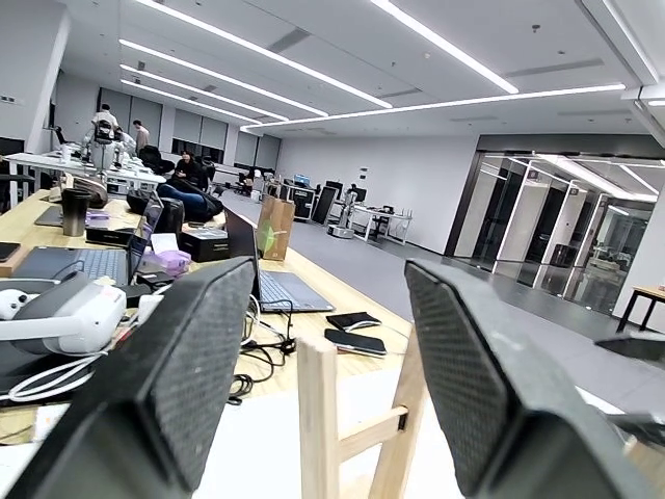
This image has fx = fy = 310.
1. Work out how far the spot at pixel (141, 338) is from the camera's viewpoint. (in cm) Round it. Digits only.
6
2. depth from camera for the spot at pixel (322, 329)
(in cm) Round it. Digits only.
83
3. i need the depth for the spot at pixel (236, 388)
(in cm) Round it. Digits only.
53
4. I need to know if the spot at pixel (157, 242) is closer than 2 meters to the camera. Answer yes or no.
Yes.
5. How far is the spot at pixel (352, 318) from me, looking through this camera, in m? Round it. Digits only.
0.91
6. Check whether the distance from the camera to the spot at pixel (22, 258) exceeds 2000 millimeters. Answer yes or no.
No.
